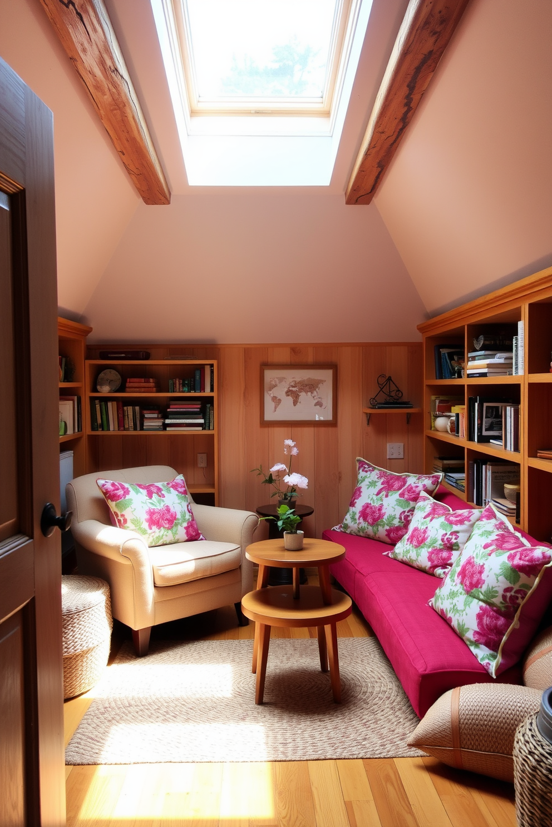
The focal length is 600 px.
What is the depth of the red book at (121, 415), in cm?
430.5
